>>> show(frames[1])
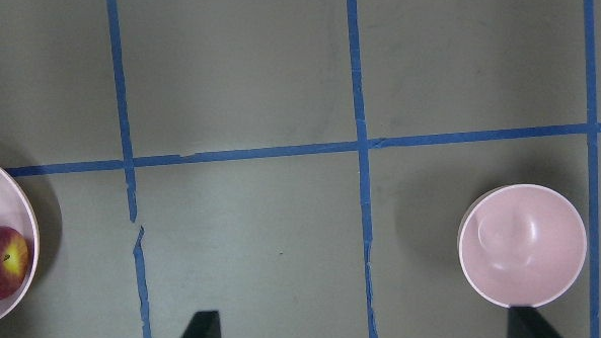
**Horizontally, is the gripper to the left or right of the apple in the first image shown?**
Right

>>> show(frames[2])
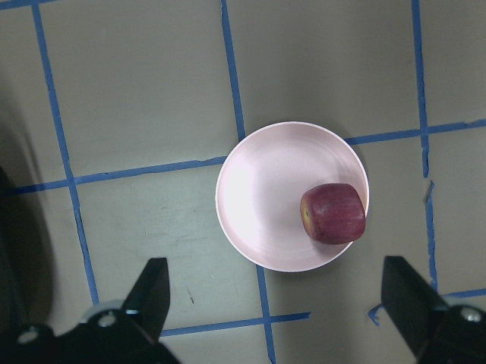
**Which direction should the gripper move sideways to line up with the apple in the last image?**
Right

